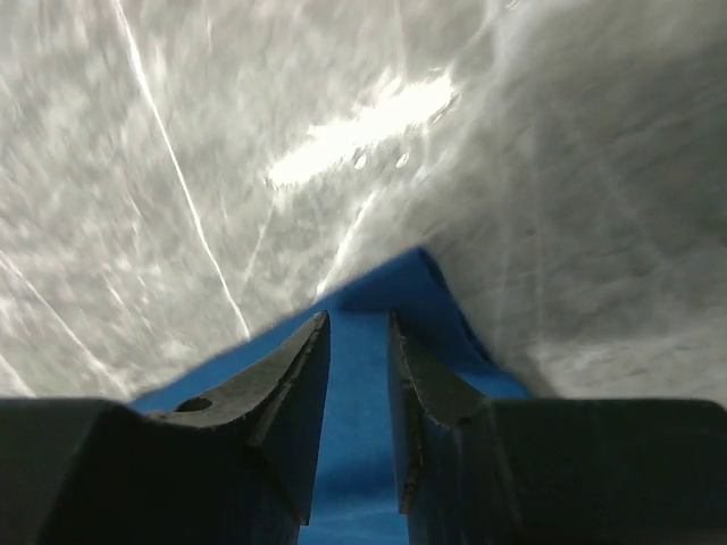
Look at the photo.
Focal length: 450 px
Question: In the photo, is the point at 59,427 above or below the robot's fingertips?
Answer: Below.

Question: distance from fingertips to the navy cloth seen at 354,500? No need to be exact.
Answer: Roughly 0.10 meters.

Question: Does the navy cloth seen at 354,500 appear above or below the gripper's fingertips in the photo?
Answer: Below.

